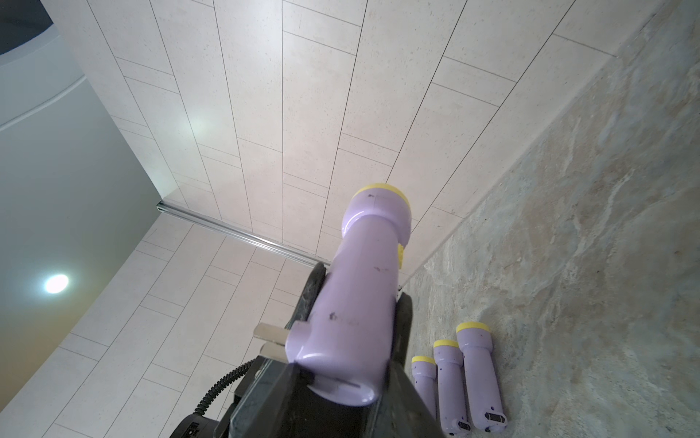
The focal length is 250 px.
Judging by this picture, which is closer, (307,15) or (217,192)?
(307,15)

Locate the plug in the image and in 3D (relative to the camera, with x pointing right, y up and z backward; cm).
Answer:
(269,340), at (-3.0, -4.3, -10.5)

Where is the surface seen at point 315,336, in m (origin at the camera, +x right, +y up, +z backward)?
(-0.009, -0.037, -0.093)

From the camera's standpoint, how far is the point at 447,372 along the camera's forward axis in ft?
1.320

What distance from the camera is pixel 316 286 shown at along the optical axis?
118mm

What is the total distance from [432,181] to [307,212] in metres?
0.355

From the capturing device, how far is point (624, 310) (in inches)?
8.68

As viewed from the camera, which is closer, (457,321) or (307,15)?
(307,15)

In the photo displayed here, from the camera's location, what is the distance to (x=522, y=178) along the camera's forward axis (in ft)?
1.357

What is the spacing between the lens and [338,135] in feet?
1.692

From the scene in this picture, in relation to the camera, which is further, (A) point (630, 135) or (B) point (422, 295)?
(B) point (422, 295)

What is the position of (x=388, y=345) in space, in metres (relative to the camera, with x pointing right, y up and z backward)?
(0.020, -0.042, -0.098)

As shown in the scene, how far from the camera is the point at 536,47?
34.0 centimetres

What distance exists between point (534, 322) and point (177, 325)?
87.1cm

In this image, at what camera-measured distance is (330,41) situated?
0.398 metres

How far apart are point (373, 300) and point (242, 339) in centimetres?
77.0

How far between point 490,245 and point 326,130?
38.1 cm

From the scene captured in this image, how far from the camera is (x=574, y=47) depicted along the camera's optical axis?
1.076 feet
